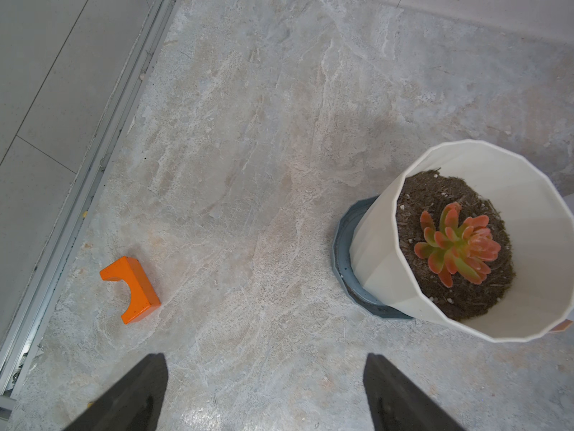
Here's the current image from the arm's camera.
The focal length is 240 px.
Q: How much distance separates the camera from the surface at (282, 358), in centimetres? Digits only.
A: 25.9
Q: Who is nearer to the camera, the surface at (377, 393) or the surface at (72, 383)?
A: surface at (377, 393)
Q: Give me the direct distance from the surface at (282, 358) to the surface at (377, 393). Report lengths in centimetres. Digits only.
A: 20.3
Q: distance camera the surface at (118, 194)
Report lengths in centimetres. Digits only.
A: 28.5
